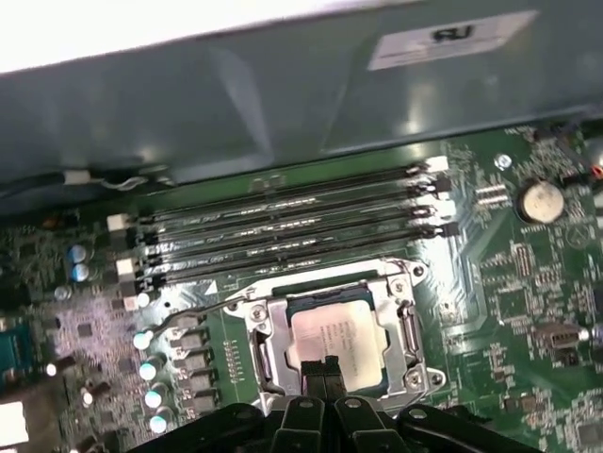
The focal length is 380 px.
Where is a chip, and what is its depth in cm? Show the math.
Position in the image: (344, 330)
Edge pixels: (288, 355), (386, 341)
Apparent size = sqrt((386 - 288)^2 + (355 - 341)^2) = 99 px
True size: about 4.8 cm
Depth = focal length * true size / apparent size = 380 * 4.8 / 99 = 18.4 cm
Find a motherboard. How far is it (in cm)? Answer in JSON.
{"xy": [438, 263], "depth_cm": 18.8}
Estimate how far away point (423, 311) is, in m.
0.188
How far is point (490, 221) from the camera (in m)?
0.188
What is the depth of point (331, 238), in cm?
18.5
